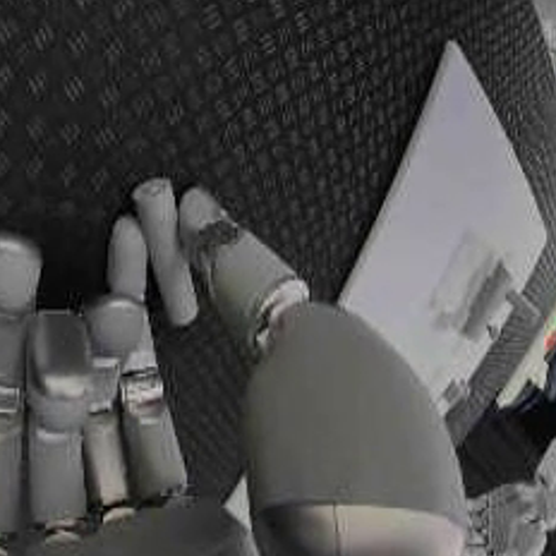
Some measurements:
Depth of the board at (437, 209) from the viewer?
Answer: ~8.1 inches.
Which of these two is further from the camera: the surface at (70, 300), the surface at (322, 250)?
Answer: The surface at (322, 250).
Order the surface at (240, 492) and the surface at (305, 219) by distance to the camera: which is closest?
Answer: The surface at (305, 219).
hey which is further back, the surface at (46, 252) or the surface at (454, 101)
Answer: The surface at (454, 101).
